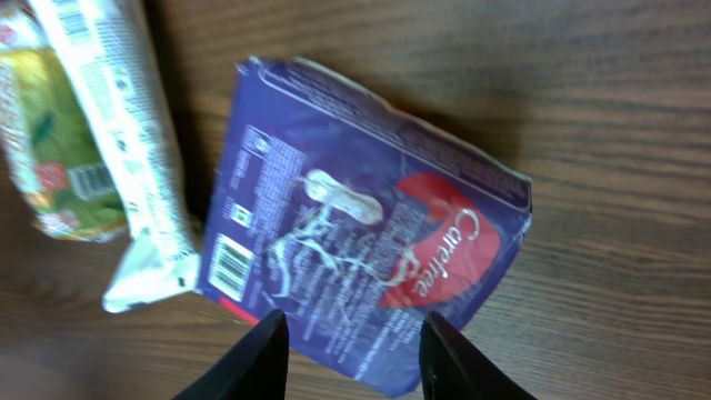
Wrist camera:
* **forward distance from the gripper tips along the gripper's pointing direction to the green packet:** 11.7 cm
